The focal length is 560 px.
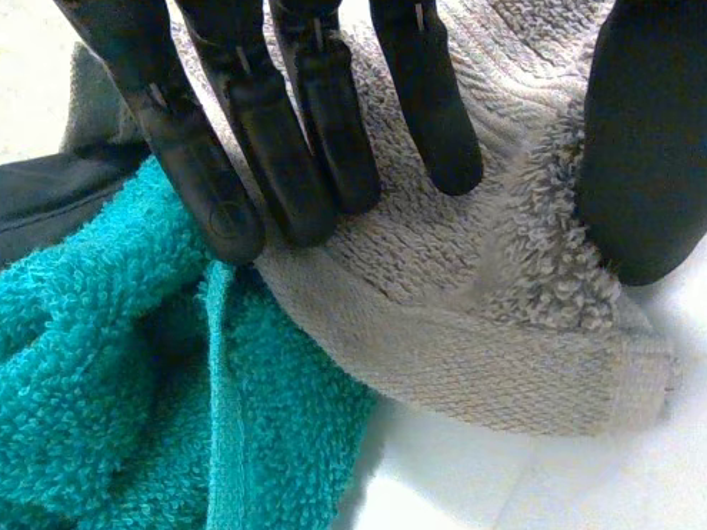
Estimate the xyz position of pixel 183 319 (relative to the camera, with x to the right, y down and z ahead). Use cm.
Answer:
(-3.9, 1.3, 13.4)

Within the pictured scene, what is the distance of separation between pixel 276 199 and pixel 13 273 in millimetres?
54

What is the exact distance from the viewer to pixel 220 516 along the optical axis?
0.112m

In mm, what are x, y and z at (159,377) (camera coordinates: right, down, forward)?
(-45, 26, 134)

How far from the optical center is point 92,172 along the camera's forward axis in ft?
0.684

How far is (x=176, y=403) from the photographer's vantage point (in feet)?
0.435

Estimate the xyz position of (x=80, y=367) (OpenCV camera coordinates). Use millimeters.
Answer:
(-52, 20, 111)

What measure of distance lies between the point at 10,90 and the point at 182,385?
0.497 metres

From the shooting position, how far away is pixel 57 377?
10.8cm

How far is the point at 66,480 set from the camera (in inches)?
4.42

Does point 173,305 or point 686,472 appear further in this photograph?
point 173,305

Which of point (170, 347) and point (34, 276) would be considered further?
point (170, 347)

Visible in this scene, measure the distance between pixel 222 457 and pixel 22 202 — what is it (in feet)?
0.405

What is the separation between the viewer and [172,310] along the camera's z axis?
0.432 feet

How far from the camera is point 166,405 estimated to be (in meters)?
0.132

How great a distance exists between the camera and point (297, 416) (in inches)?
4.66

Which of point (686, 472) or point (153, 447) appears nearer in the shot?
point (686, 472)

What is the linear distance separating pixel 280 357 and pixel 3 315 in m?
0.055

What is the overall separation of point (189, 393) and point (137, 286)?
3.0cm

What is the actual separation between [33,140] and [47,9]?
11.9 centimetres

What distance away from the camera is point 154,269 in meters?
0.122
